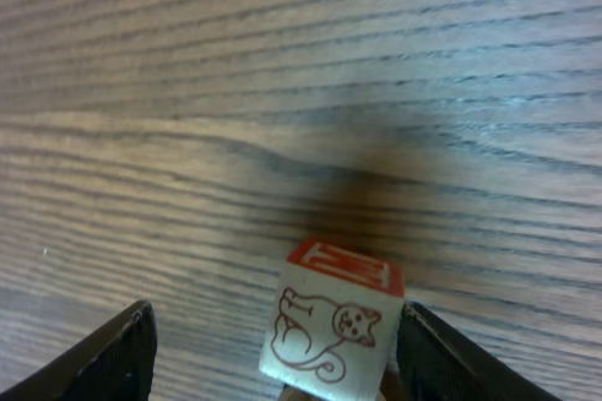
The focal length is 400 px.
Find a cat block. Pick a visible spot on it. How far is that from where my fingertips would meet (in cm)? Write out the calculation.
Where the fingertips would meet: pixel (273, 324), depth ≈ 9.5 cm
Cat block: pixel (329, 346), depth ≈ 9.6 cm
Ahead = object depth - fingertip depth = 9.6 - 9.5 = 0.1 cm
Right of the fingertips ≈ 1.3 cm
Down from the fingertips ≈ 0.6 cm
Straight-line distance = √(ahead² + right² + down²) = √(0.1² + 1.3² + 0.6²) = 1.4 cm
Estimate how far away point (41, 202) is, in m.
0.157
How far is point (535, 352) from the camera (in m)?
0.110
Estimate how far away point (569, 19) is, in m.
0.104
